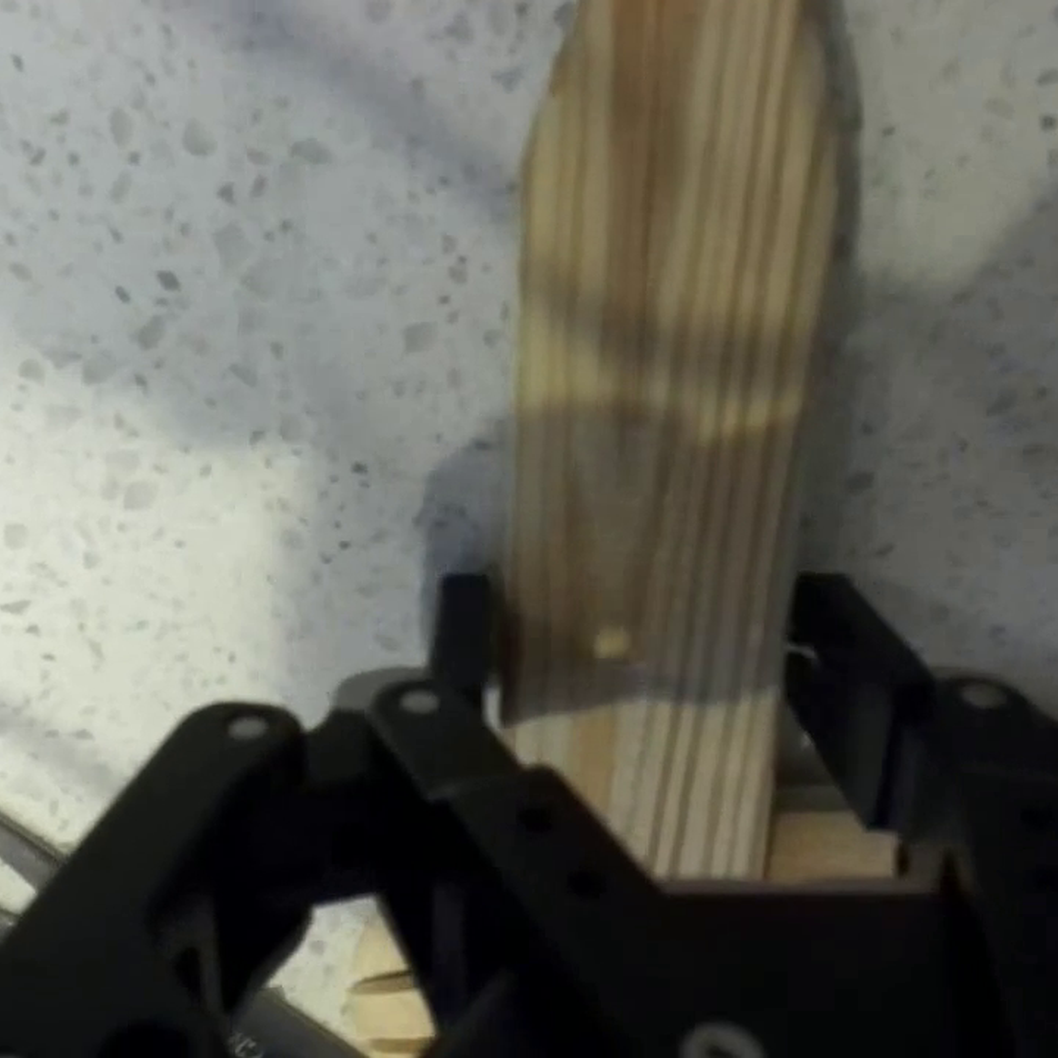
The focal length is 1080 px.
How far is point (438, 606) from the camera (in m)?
0.154
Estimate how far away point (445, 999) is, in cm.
10.8
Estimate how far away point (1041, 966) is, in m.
0.076
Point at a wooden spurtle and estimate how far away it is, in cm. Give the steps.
Pixel: (661, 353)
Endpoints: (514, 428), (798, 442)
Span in pixels = √((798 - 514)² + (442 - 428)²) = 284 px
Real span ≈ 4.1 cm
Distance from the camera = focal length · real span / span in pixels = 1080 · 4.1 / 284 = 15.6 cm
